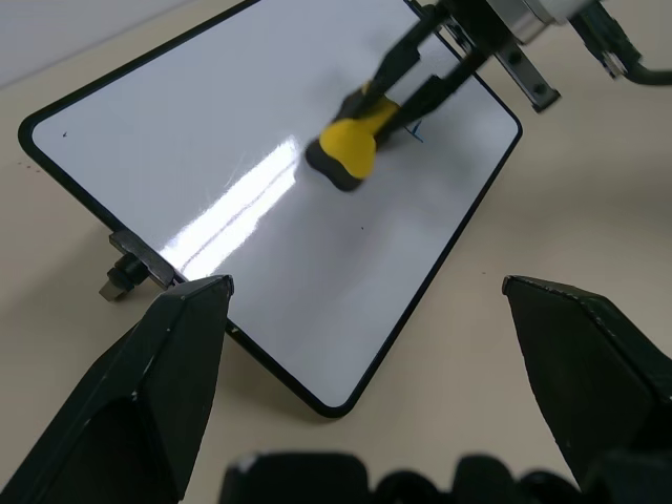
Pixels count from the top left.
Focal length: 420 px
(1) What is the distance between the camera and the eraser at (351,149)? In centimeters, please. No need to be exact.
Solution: 23 cm
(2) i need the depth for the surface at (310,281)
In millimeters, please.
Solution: 218 mm
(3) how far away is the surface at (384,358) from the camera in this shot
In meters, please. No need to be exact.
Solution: 0.23 m
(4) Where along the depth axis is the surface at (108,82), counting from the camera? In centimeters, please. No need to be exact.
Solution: 20 cm
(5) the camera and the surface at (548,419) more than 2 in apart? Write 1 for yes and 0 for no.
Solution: 1
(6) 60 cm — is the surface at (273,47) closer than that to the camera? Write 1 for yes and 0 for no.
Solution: 1
